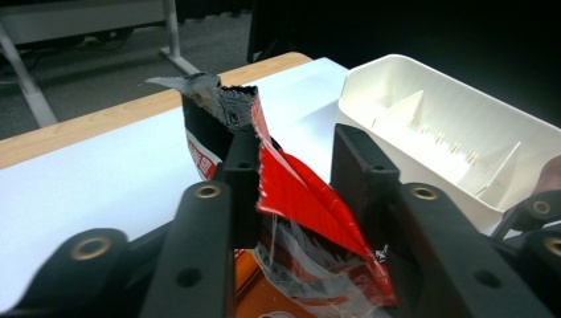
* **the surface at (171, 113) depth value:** 0.40 meters.
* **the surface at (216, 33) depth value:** 2.19 meters.
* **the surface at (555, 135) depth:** 0.32 meters.
